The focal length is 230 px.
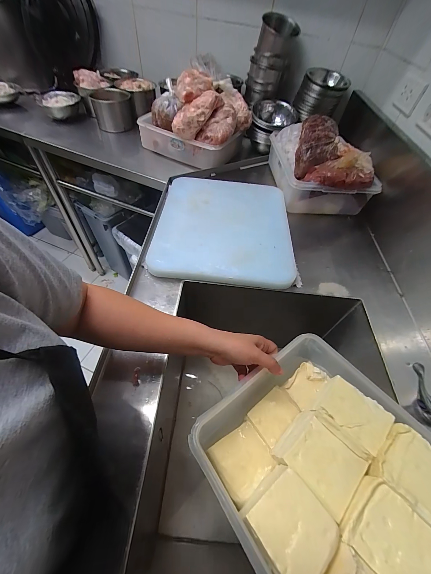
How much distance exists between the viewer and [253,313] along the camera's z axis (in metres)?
0.64

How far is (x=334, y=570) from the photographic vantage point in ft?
0.72

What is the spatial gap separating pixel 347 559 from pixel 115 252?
152.0 cm

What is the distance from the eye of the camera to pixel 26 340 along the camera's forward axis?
0.18 meters

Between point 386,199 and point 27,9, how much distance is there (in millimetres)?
1676

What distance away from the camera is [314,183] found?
63.4 cm

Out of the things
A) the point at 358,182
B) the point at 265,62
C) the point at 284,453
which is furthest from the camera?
the point at 265,62

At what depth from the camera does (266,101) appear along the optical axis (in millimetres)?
919

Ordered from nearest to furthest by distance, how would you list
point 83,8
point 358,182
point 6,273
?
point 6,273
point 358,182
point 83,8

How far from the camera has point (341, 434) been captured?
300mm

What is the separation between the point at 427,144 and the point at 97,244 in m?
1.56

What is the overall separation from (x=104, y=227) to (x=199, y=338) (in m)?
1.08

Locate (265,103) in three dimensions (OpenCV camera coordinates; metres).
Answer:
(0.195, -0.716, 0.913)

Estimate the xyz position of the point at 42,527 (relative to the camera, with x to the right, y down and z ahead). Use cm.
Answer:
(-11.1, 15.4, 15.0)

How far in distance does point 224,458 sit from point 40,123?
4.675 ft

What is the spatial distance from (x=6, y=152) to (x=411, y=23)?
1.93 metres

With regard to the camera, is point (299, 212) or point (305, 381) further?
point (299, 212)

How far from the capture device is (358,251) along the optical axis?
0.66 metres

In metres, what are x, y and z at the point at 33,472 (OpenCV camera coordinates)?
(-0.123, 0.126, 0.159)

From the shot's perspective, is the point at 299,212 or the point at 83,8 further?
the point at 83,8

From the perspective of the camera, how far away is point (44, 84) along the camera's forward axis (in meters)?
1.21

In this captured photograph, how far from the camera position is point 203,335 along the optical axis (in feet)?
1.09

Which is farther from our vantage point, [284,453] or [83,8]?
[83,8]
